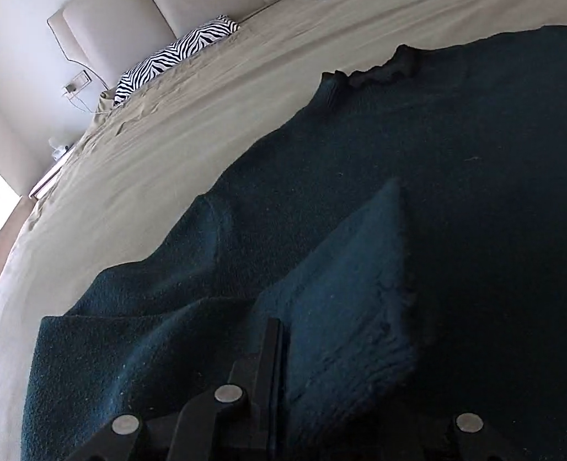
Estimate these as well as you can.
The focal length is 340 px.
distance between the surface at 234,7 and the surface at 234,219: 153.5 cm
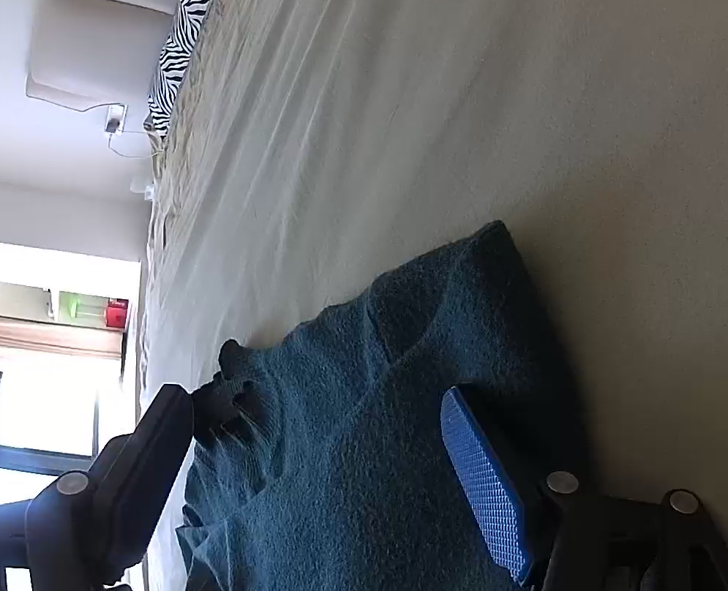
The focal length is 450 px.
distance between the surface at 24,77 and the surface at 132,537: 208.5 cm
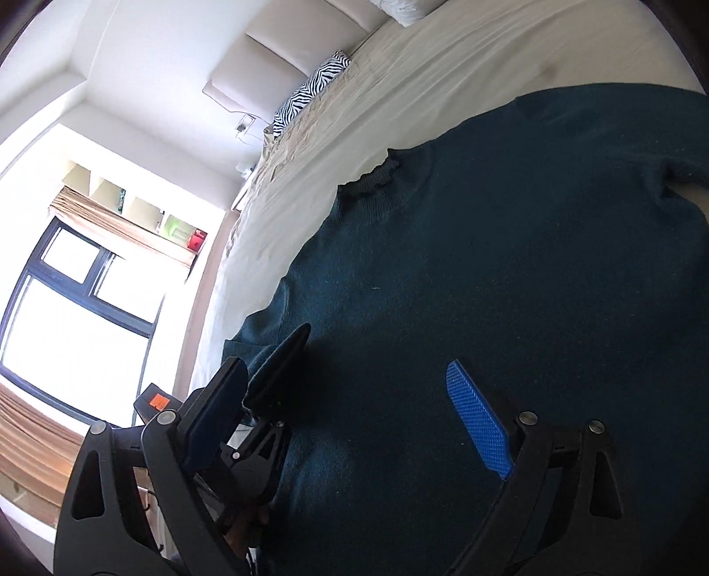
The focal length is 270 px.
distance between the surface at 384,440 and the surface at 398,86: 61.6 cm
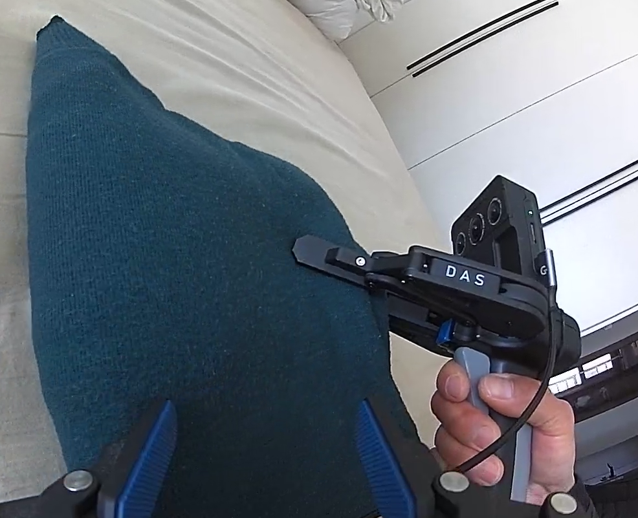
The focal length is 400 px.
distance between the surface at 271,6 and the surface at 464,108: 128.8 cm
